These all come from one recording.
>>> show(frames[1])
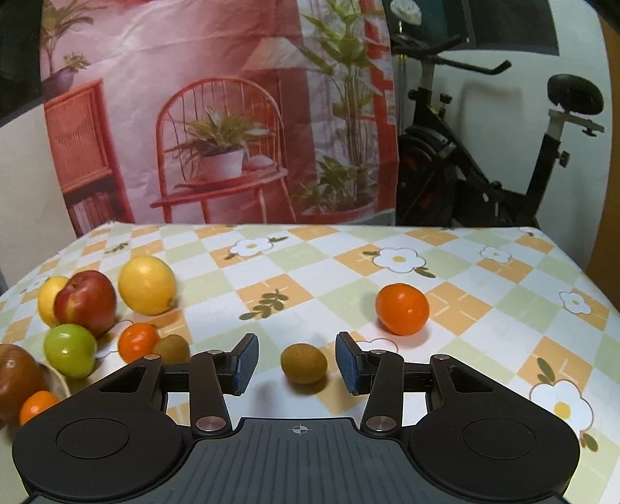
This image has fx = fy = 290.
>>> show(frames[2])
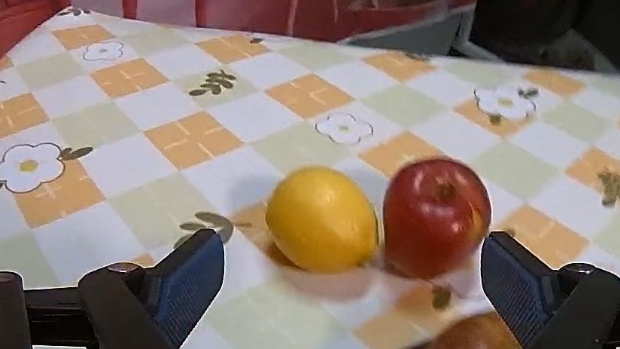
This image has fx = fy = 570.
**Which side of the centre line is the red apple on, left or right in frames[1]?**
left

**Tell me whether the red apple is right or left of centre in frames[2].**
right

